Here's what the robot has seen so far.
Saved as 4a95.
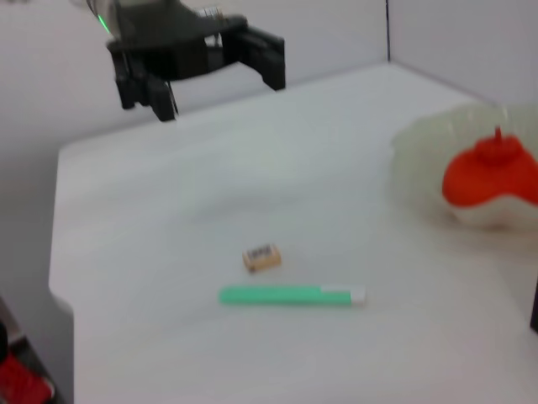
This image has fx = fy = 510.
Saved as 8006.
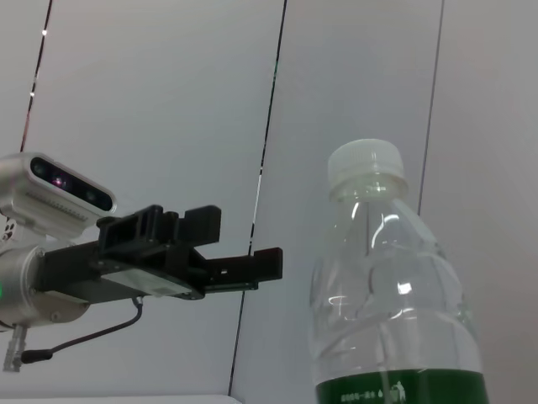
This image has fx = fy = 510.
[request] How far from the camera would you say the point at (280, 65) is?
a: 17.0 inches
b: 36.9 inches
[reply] b
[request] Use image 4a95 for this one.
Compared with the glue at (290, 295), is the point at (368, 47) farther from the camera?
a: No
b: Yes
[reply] b
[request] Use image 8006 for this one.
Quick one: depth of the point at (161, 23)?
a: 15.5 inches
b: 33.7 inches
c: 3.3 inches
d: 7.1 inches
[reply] b
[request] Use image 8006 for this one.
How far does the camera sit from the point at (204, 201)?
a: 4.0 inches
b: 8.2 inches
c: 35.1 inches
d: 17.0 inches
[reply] c
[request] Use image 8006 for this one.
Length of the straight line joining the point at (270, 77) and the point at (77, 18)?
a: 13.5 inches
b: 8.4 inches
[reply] a
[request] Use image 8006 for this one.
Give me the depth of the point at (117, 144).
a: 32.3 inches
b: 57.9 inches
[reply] a
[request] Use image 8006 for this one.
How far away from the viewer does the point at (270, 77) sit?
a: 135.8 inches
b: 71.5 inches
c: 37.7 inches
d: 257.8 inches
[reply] c
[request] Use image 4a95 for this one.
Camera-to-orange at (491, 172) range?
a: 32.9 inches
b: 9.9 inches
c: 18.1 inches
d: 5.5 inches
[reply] c
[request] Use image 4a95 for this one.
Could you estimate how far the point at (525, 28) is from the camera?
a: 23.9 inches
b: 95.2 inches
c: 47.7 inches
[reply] a
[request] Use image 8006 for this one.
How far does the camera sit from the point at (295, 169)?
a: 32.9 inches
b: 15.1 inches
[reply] a
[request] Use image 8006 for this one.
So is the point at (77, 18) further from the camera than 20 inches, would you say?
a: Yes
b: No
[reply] a
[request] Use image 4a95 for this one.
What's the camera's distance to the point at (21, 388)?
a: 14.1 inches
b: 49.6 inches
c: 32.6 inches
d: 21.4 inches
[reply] b
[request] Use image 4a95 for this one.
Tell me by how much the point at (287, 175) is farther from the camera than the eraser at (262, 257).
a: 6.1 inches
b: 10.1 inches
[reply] a
